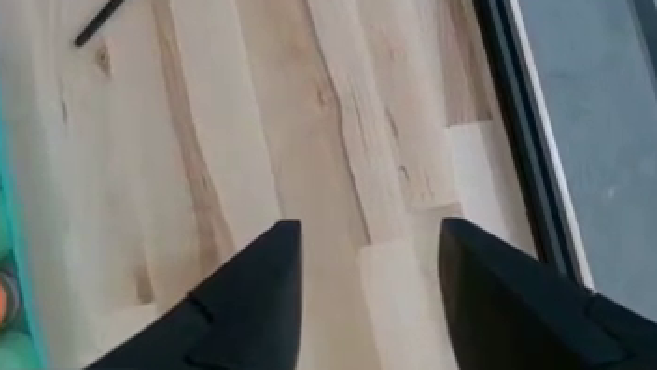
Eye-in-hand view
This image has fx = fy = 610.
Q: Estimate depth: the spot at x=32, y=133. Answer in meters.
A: The spot at x=32, y=133 sits about 0.362 m away.
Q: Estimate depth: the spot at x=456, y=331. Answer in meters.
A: The spot at x=456, y=331 sits about 0.101 m away.
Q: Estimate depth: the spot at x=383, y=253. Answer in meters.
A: The spot at x=383, y=253 sits about 0.421 m away.
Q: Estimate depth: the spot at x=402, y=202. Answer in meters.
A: The spot at x=402, y=202 sits about 0.429 m away.
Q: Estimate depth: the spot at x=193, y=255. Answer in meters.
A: The spot at x=193, y=255 sits about 0.383 m away.
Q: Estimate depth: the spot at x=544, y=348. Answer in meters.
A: The spot at x=544, y=348 sits about 0.071 m away.
